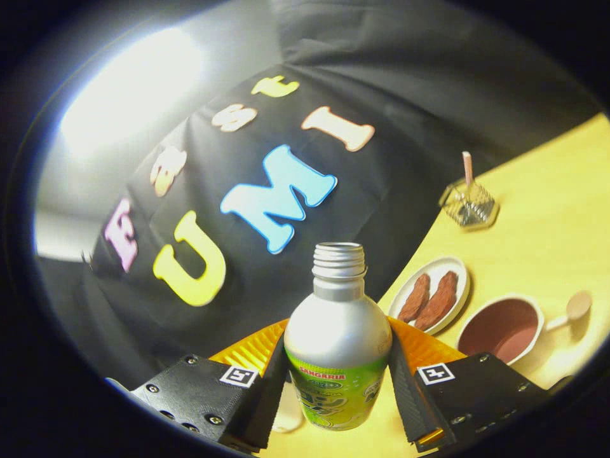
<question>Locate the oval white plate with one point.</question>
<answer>(x=456, y=270)</answer>
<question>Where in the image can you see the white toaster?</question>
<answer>not in frame</answer>
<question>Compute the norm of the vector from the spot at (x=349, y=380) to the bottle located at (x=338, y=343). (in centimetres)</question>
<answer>3.0 centimetres</answer>
